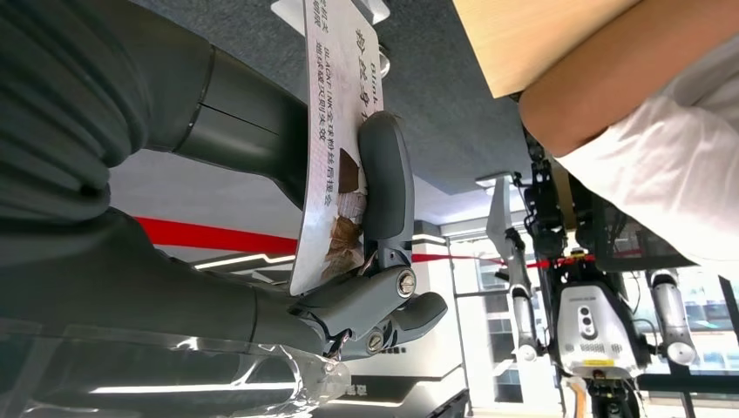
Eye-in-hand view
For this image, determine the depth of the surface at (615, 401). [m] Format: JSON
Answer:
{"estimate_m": 1.618}
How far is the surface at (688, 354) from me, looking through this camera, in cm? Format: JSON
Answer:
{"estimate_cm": 145.1}
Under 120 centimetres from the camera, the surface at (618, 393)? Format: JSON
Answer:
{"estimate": false}
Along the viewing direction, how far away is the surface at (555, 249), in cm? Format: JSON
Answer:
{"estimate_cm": 186.4}
